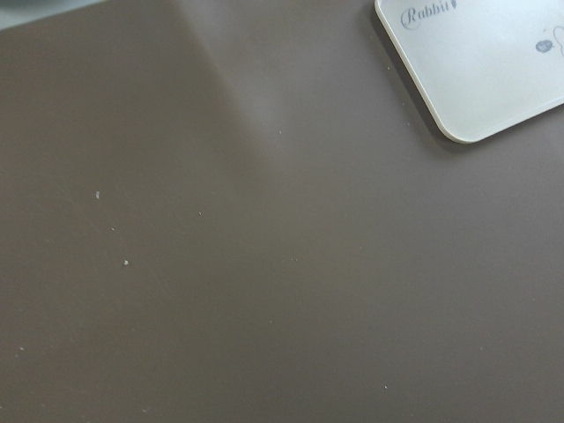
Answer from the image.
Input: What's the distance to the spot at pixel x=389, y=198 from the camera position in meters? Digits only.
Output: 0.431
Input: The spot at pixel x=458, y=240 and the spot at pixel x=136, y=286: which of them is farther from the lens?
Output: spot at pixel x=458, y=240
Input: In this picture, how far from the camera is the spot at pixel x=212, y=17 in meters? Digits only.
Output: 0.439
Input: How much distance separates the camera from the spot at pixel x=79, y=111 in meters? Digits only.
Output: 0.394
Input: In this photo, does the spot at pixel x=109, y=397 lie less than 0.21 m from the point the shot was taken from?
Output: no
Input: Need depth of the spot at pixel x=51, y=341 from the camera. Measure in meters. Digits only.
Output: 0.350
